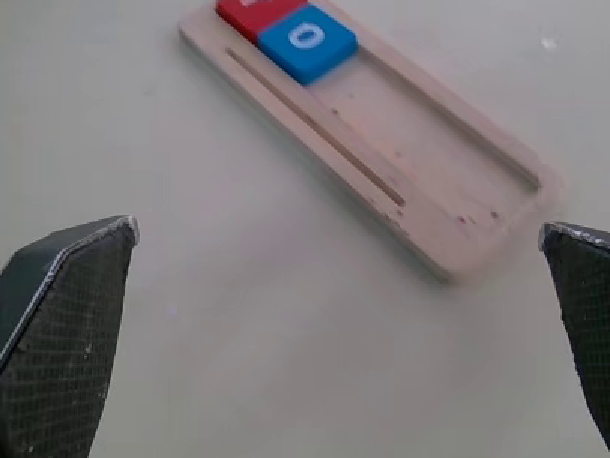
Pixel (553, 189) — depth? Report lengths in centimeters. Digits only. 21.4
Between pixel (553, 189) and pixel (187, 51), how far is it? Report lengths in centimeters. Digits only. 16.4
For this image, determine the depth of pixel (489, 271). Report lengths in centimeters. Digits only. 19.9
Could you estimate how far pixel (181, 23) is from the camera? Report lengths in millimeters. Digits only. 267
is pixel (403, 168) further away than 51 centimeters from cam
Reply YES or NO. NO.
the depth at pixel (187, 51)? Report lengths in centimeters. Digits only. 26.3
